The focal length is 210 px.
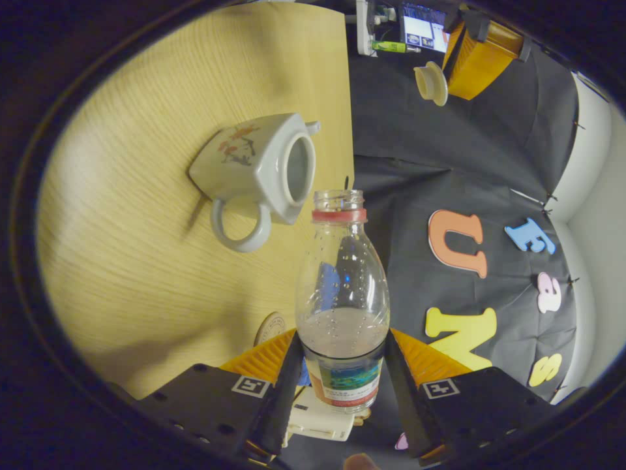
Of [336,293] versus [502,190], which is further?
[502,190]

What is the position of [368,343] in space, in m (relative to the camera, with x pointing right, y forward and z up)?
(0.029, 0.099, -0.066)

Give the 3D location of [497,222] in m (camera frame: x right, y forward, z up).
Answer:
(0.715, 0.618, 0.079)

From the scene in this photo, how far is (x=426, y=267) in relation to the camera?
619 mm

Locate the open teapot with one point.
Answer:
[261,170]

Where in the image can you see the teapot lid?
(432, 83)

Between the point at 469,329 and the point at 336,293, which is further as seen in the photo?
the point at 469,329

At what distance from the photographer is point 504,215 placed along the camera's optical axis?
618 mm

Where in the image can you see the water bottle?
[342,307]

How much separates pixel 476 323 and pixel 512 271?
0.950ft

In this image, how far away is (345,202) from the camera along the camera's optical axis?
10.4cm

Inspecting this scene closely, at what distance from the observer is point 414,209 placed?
69.9cm

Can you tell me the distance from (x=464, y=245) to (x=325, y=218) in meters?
0.743

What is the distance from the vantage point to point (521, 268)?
528 mm

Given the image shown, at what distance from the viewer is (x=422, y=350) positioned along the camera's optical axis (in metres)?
0.089

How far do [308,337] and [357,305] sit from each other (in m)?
0.036

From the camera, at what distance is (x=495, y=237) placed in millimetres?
603

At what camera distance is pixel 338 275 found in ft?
0.334

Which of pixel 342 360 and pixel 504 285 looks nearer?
pixel 342 360
